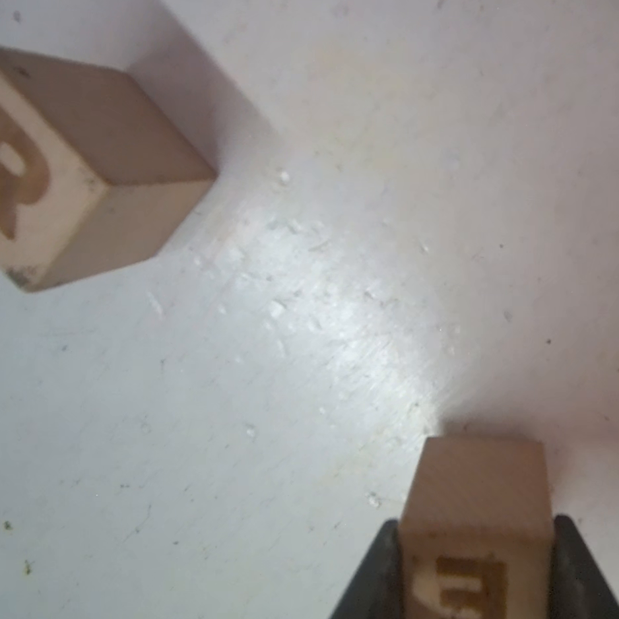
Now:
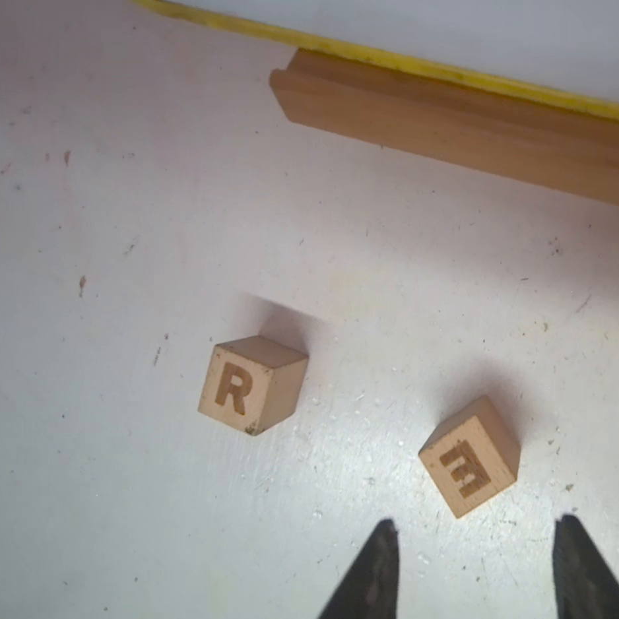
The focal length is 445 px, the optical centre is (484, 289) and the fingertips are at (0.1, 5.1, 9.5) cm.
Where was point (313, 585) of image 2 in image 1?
[104, 508]
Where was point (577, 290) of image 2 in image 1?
out of view
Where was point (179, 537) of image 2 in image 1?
out of view
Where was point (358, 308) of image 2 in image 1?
[352, 146]
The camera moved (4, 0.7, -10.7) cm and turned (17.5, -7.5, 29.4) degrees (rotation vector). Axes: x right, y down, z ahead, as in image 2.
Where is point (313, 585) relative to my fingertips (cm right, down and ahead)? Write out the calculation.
Same point in image 1: (104, 508)
Lens distortion: small
With the camera's turn undone = (104, 508) rotated by (-17.5, 7.5, -29.4) degrees = (317, 873)
Shift in y = 873 − 585 = 288 px
Pixels from centre = 873 − 289 = 584 px
Depth = (focal length × move down − pixels from centre × move ahead) ÷ shift = (445 × 0.7 − 584 × (-10.7)) ÷ 288 = (311.5 − (-6248.8)) ÷ 288 = 6560.3 ÷ 288 = 22.8 cm
Right of the camera ≈ -8.8 cm
Down from the camera ≈ 14.2 cm
Offset = (right, down, depth) − fingertips = (-8.8, 14.2, 22.8) − (0.1, 5.1, 9.5) = (-8.9, 9.1, 13.3) cm
Between the fingers? no
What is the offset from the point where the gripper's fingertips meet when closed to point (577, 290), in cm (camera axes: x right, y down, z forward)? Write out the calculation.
Same point in image 1: out of view, so can't triangulate
Estimated depth ≈ 19.9 cm
Right of the camera = (x − centre x) × depth ÷ focal length = (577 − 484) × 19.9 ÷ 445 = 4.2 cm
Down from the camera = (y − centre y) × depth ÷ focal length = (290 − 289) × 19.9 ÷ 445 = 0.0 cm
Offset = (right, down, depth) − fingertips = (4.2, 0.0, 19.9) − (0.1, 5.1, 9.5) = (4.1, -5.1, 10.4) cm
Between the fingers? no
